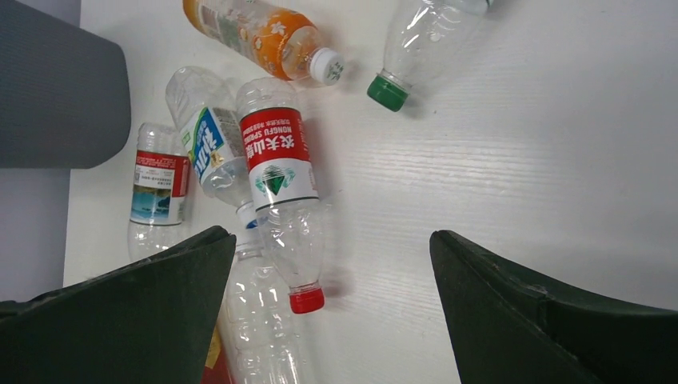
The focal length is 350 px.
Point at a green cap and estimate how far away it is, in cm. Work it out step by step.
Pixel: (389, 95)
Edge pixels: (372, 83), (403, 104)
Span in pixels = sqrt((403 - 372)**2 + (104 - 83)**2) = 37 px
Actual span ~ 3.0 cm
Depth = focal length * actual span / span in pixels = 350 * 3.0 / 37 = 28.4 cm
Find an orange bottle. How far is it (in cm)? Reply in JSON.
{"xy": [267, 31], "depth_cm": 31.6}
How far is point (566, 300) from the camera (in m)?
0.07
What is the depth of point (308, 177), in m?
0.33
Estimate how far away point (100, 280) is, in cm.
8.5
